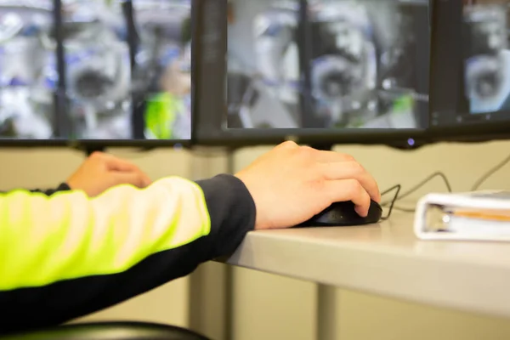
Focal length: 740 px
The camera depth at the black computer mouse is 86 cm.
In this image, the depth of pixel column 426, row 133 is roughly 100 cm.
Pixel column 340, row 111 is more remote from the camera than pixel column 477, row 239 by 38 cm.
The camera is separated from pixel column 173, row 223 by 78 cm.
The straight-line distance between pixel column 173, row 223 and the black computer mouse located at column 344, row 216 is 21 cm.
The estimated distance from pixel column 426, row 133 to pixel column 340, row 111 is 15 cm.
